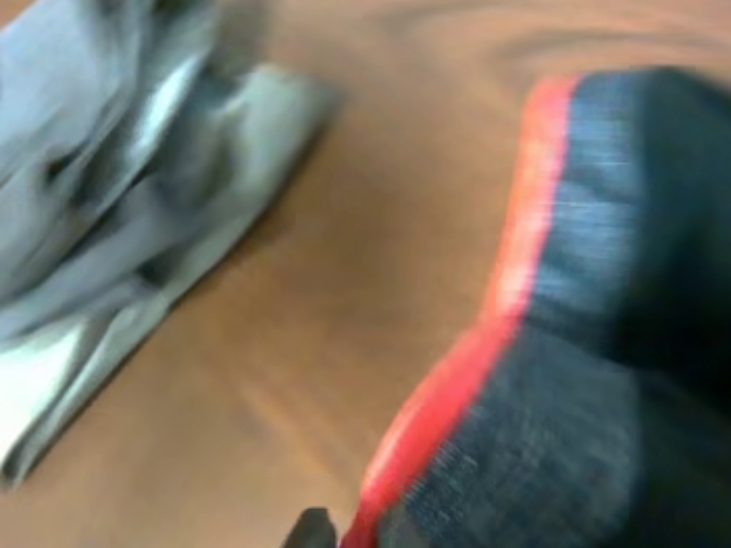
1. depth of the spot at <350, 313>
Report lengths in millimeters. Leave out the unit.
358
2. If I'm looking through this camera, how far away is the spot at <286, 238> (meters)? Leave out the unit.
0.396
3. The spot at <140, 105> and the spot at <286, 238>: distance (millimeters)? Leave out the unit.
113
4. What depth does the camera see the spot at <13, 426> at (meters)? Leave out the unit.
0.380
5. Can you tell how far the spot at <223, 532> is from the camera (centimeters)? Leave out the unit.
33.4
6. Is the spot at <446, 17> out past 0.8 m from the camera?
No
